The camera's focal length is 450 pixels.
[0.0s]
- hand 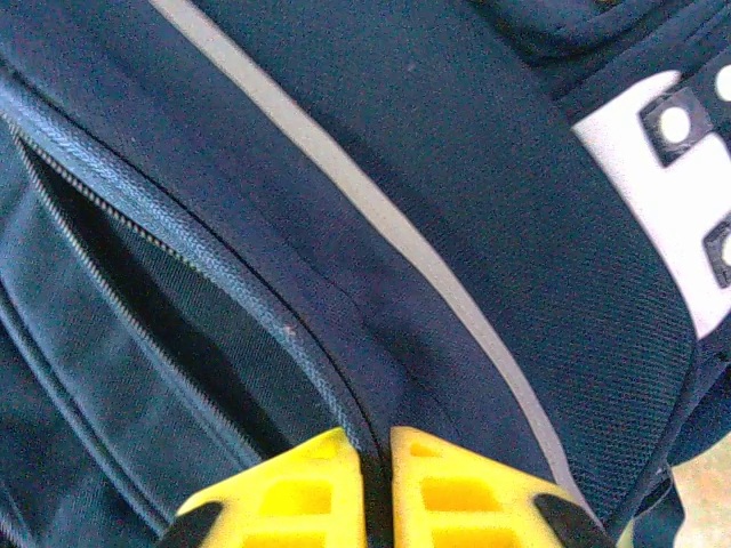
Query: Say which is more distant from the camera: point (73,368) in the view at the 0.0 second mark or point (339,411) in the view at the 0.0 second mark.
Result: point (73,368) in the view at the 0.0 second mark
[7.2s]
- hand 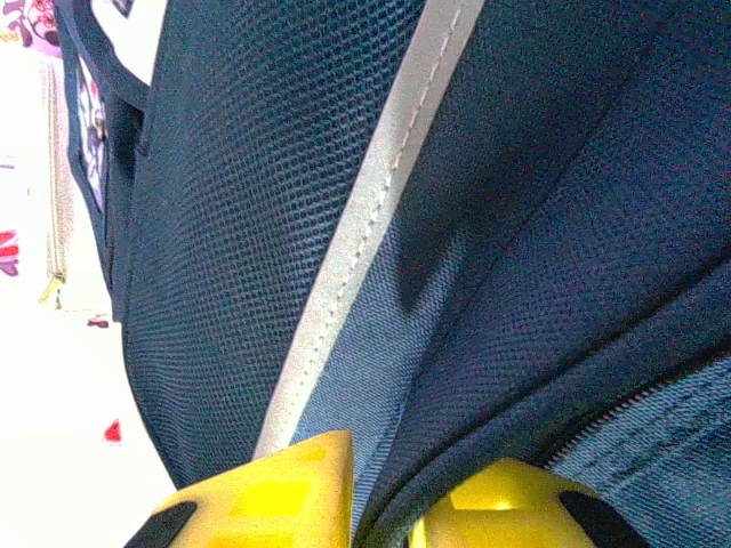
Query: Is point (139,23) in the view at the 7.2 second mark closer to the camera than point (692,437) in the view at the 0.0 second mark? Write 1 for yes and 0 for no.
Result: 1
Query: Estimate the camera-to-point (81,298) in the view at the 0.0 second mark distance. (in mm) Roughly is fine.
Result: 139 millimeters
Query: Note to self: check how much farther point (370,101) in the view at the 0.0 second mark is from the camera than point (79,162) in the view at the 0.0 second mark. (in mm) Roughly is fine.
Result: 67 millimeters
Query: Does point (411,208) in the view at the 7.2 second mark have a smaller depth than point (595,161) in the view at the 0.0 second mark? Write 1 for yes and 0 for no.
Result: 1
